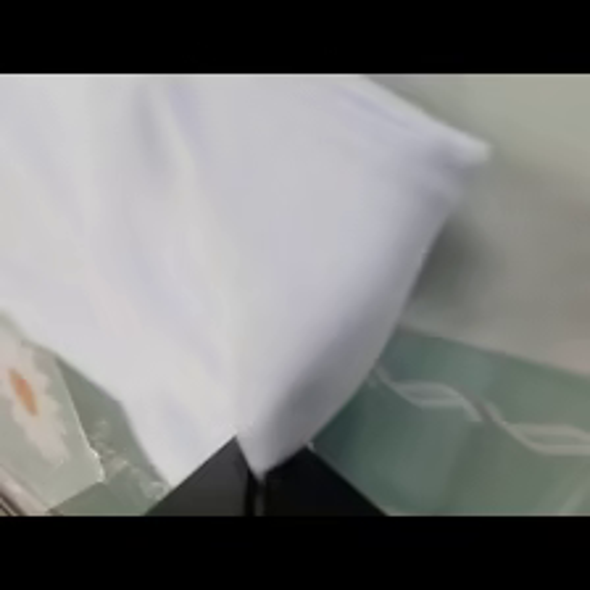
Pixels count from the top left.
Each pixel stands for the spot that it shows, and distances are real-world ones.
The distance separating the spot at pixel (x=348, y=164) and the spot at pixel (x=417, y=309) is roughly 44 millimeters.
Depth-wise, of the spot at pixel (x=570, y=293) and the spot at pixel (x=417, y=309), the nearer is the spot at pixel (x=570, y=293).
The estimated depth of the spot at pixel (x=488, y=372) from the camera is 159 millimeters.
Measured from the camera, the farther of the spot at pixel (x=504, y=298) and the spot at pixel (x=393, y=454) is the spot at pixel (x=393, y=454).
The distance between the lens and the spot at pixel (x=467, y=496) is 181 millimeters.
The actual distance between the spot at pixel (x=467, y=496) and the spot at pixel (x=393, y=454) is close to 26 millimeters.
